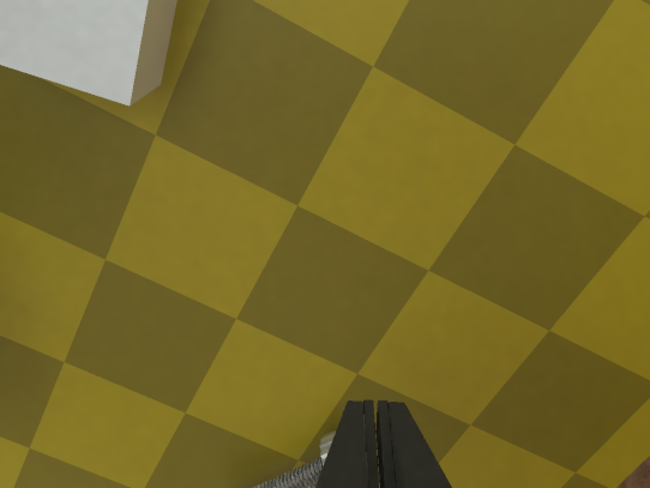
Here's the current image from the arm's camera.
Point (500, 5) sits 18.0 centimetres from the camera.
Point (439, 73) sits 18.9 centimetres from the camera.
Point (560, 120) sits 19.4 centimetres from the camera.
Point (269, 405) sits 24.8 centimetres from the camera.
